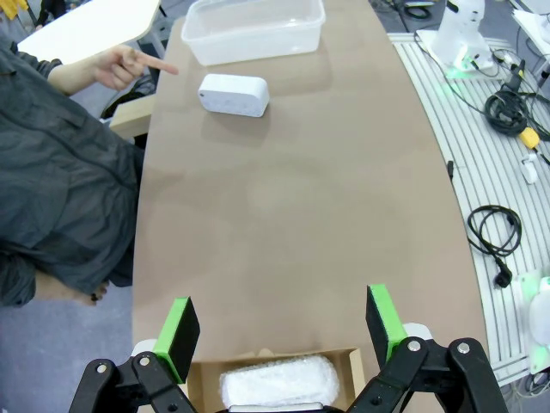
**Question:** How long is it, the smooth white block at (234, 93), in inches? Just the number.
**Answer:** 5.7

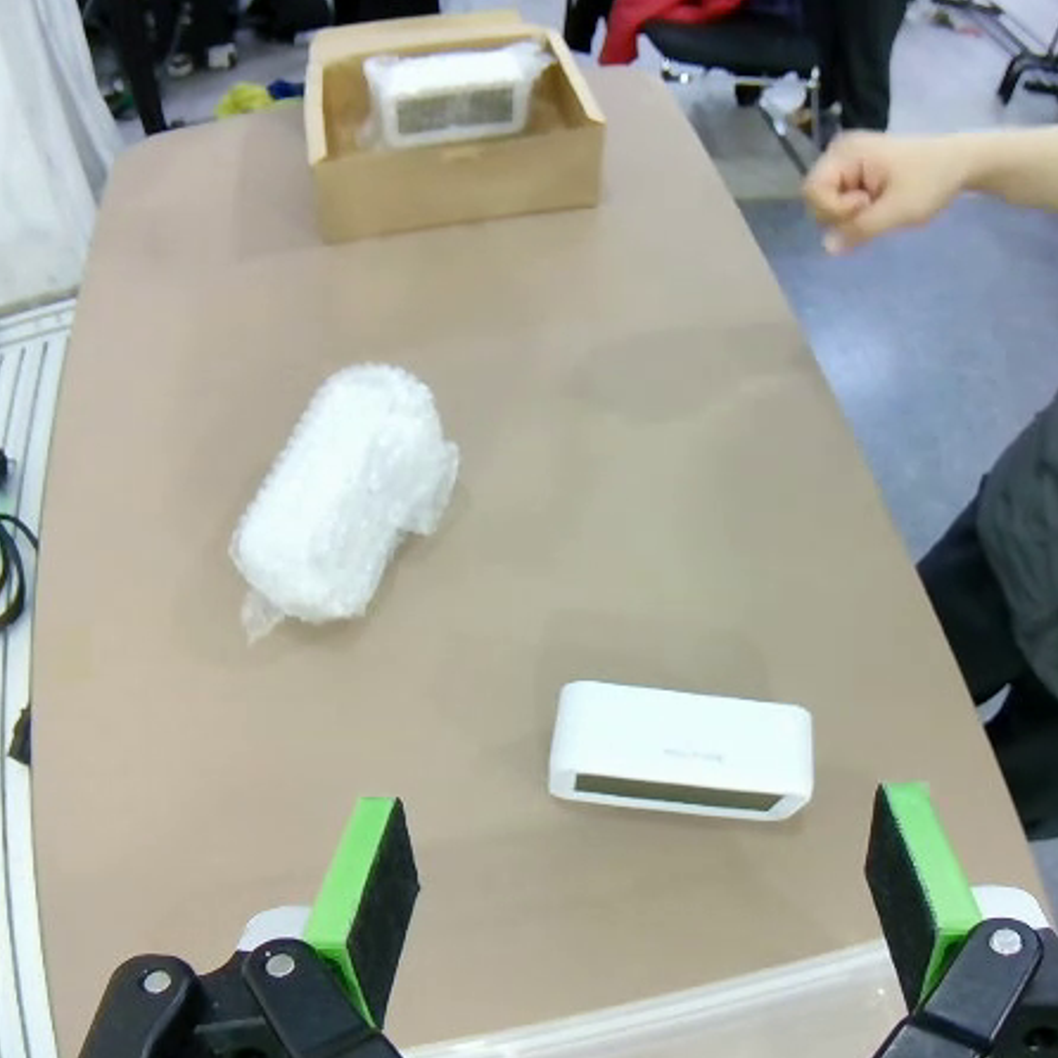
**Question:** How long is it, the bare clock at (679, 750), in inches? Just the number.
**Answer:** 5.2

